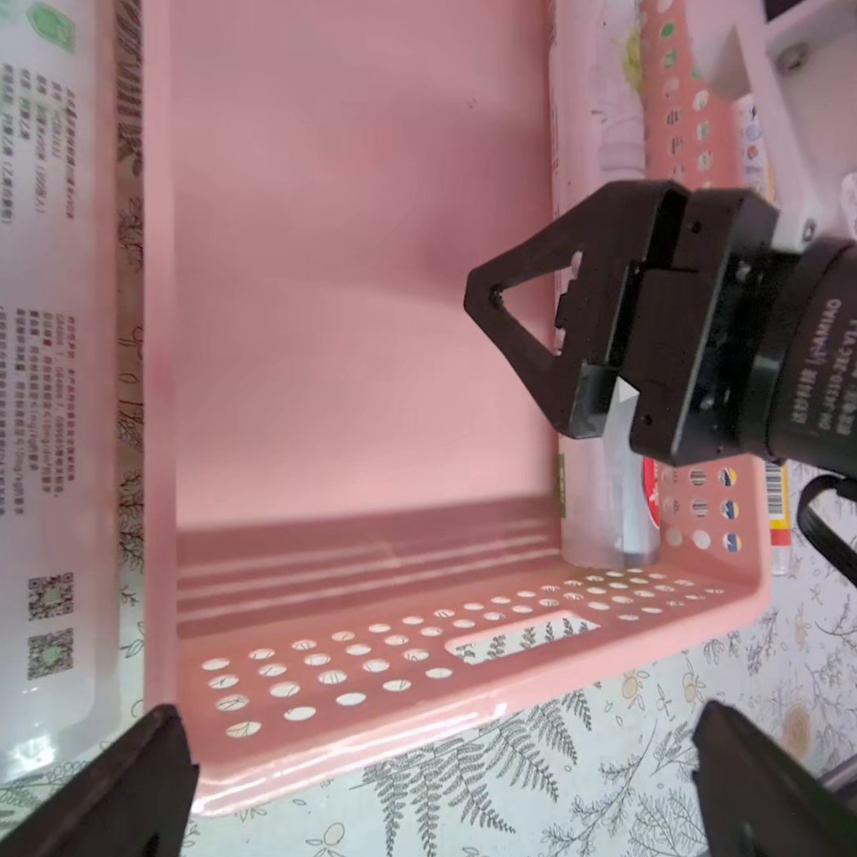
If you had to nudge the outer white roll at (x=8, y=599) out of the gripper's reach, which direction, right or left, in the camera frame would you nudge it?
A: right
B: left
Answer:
B: left
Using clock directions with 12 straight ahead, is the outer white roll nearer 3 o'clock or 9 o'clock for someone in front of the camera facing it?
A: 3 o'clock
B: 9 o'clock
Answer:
A: 3 o'clock
